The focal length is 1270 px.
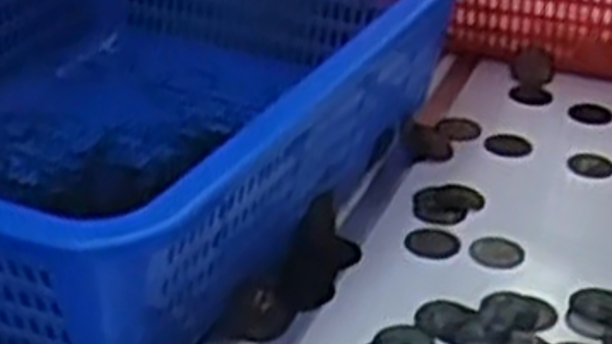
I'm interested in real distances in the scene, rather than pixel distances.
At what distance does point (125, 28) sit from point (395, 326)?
0.318 metres

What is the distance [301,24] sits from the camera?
0.759 meters

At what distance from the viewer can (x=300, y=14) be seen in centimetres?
75.7

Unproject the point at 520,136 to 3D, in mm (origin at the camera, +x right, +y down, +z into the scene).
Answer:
(125, -21, 730)

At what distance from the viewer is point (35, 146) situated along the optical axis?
2.305ft

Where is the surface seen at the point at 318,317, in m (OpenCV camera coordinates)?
(0.006, 0.067, 0.588)

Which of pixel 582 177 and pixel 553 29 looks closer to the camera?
pixel 582 177

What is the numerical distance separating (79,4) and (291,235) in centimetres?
26.3

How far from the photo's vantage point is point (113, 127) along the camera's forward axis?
72.1 centimetres

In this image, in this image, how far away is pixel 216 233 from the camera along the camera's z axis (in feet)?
1.695

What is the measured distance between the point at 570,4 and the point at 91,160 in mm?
302

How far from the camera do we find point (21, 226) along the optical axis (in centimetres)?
44.0

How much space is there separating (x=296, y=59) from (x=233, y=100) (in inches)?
2.05

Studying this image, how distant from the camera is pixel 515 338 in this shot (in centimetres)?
56.8

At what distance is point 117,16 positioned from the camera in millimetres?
801

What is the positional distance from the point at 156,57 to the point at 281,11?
0.283 feet

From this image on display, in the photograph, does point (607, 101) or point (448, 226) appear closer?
point (448, 226)

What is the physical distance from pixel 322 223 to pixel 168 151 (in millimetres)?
116

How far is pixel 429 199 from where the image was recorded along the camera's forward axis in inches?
26.06

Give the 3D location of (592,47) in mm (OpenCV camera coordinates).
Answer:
(180, -78, 783)
